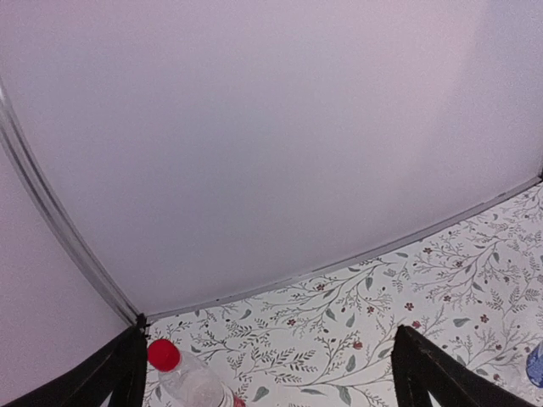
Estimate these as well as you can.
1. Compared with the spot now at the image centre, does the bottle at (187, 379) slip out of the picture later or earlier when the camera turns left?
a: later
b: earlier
a
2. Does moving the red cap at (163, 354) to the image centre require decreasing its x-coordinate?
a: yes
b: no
b
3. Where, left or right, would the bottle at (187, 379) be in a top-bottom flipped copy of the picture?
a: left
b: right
a
